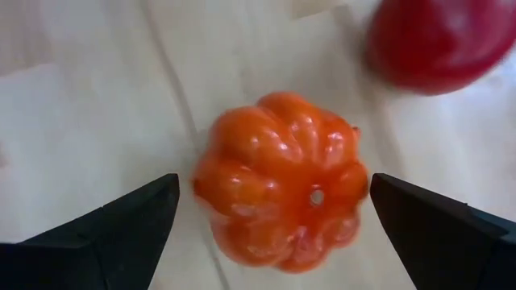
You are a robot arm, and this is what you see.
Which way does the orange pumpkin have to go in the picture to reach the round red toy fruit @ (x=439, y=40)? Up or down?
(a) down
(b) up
b
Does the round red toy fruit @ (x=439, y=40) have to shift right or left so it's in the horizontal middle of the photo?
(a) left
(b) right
a
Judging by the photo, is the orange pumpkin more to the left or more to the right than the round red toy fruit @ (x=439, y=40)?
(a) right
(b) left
b
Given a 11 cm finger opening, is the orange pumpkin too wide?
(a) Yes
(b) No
b
